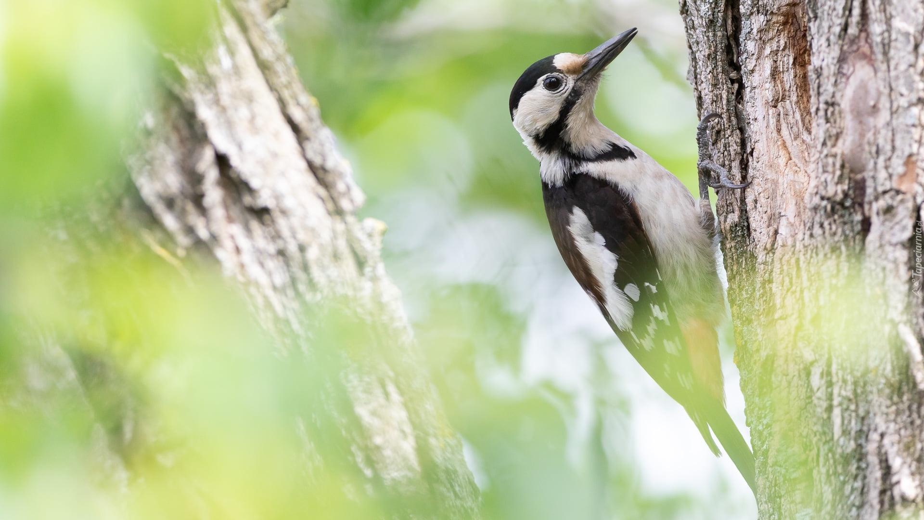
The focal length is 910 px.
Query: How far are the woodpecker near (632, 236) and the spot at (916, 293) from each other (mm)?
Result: 160 millimeters
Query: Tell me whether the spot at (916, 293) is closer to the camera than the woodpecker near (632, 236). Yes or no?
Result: yes
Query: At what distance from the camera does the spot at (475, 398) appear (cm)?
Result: 25.6 centimeters
